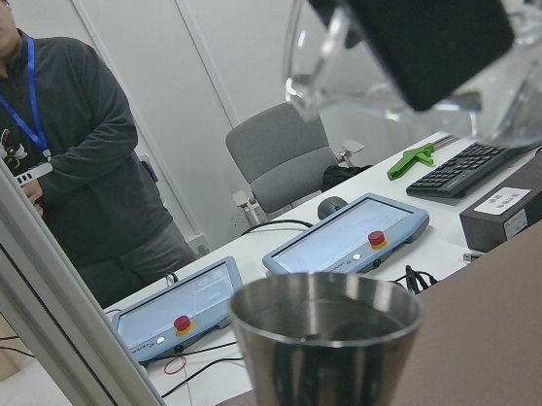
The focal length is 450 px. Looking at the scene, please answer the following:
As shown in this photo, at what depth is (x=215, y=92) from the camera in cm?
232.4

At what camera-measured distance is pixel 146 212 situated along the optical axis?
1.406m

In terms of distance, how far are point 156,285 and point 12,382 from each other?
369 millimetres

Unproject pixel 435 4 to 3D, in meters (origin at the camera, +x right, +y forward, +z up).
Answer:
(0.035, 0.097, 0.043)

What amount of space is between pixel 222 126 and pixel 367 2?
91.29 inches

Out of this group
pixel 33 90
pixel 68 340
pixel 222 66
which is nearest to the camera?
pixel 68 340

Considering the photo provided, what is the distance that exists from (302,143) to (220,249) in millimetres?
1008

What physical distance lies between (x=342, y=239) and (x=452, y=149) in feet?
1.513

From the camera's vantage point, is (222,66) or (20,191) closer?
(20,191)

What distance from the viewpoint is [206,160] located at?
238.5 centimetres

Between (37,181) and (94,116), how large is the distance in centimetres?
24.1

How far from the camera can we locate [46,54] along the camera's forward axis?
1231 millimetres

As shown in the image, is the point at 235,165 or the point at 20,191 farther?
the point at 235,165

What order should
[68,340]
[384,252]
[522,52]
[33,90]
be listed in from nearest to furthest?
[522,52]
[68,340]
[384,252]
[33,90]

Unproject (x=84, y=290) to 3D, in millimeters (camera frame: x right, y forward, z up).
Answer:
(-167, 408, -79)

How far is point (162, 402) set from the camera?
1.527 feet

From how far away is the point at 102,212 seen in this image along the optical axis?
1.322 metres

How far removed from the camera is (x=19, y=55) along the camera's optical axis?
121.1 cm

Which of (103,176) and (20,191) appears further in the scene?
(103,176)

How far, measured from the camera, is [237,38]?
229.7cm

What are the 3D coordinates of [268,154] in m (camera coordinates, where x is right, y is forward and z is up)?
(-0.011, 2.049, 0.217)

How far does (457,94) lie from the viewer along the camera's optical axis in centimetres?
13.0

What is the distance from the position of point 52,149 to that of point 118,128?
0.183 m
